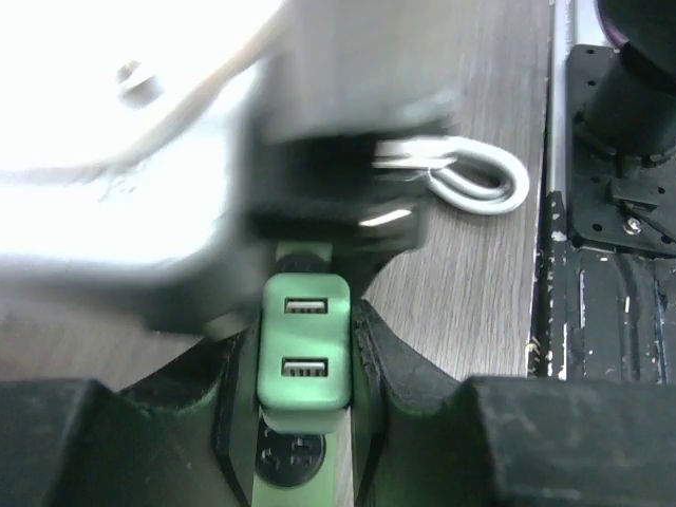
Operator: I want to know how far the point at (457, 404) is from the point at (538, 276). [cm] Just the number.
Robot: 28.5
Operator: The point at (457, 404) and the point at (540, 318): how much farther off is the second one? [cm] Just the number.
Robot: 24.5
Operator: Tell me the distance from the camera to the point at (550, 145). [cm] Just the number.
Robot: 35.0
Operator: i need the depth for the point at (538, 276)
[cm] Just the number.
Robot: 29.5
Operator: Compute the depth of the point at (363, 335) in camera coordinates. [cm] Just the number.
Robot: 10.5
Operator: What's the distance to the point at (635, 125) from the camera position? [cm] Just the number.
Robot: 30.4
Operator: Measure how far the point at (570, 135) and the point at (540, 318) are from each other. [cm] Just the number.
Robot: 14.7
